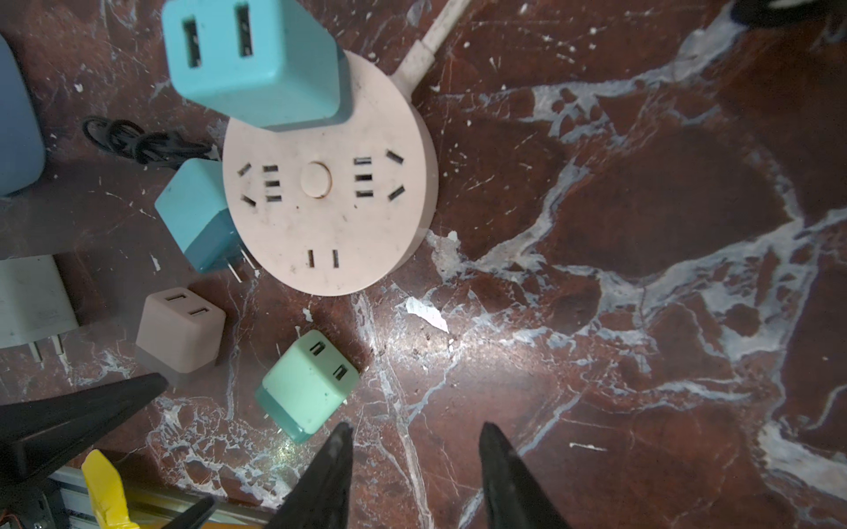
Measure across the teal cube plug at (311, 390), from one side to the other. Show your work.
Actual size ≈ 4.0 cm
Edges: (280, 359), (333, 412)
Apparent size = √((333 − 280)² + (412 − 359)²) = 75 px
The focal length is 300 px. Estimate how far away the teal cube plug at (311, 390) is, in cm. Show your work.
Distance from the camera = focal length × actual size / apparent size = 300 × 4.0 / 75 = 16.0 cm
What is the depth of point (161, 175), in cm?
19.0
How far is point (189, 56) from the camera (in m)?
0.088
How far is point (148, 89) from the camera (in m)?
0.180
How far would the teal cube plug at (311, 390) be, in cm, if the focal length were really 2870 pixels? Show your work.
Distance from the camera = focal length × actual size / apparent size = 2870 × 4.0 / 75 = 153.1 cm
